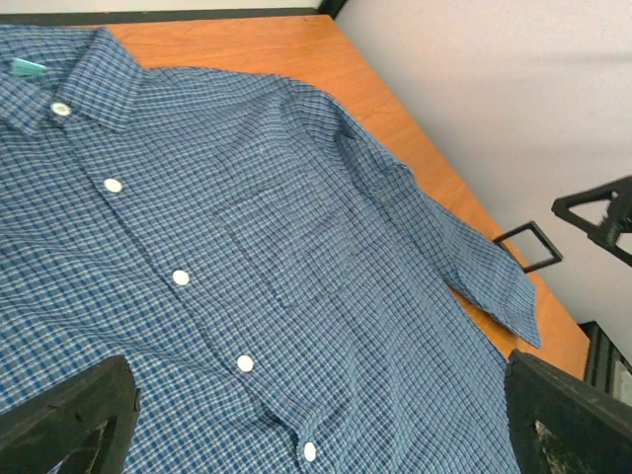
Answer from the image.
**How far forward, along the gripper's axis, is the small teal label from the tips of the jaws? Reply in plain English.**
In the pointing direction, the distance still to close between the jaws and the small teal label is 25.3 centimetres.

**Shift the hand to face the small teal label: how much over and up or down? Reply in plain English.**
To point right at the small teal label, I need to shift 23.2 centimetres left and 6.8 centimetres up.

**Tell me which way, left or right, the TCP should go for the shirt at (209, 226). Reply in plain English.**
For alignment with the shirt, the direction of travel is left.

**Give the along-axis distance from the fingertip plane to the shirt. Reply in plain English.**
Measured along the approach axis, the fingertips are short of the shirt by 24.0 centimetres.

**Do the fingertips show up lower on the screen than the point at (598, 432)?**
No.

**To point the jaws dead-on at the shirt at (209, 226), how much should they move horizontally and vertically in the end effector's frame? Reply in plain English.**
To center the shirt at (209, 226) on the tool axis, the gripper moves 9.5 centimetres left and 6.1 centimetres down.

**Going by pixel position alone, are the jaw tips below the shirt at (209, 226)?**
Yes.

